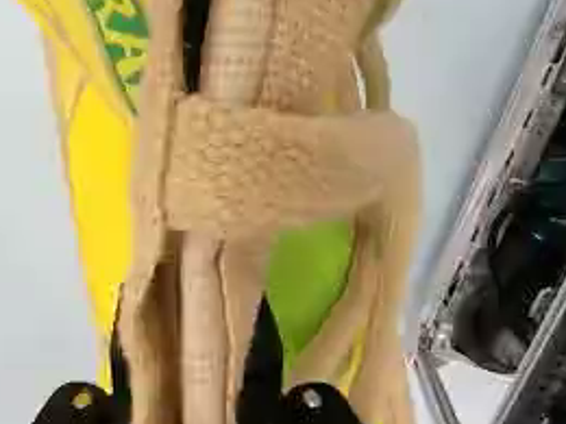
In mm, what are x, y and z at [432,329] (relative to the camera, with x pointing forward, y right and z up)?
(734, 189, -152)

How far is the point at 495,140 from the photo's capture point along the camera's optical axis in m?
0.69

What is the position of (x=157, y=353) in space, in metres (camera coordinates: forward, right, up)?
(0.104, -0.025, -0.028)

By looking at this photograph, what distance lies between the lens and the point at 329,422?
124mm

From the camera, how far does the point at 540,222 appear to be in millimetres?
656

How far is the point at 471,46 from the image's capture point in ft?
2.31

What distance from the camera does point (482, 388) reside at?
862mm

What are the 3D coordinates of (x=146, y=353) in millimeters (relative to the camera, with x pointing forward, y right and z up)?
(103, -27, -28)

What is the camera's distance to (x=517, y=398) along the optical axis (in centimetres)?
46.8

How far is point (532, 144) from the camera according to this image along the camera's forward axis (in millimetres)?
656

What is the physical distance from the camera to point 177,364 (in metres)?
0.10

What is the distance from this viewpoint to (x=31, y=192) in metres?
0.77
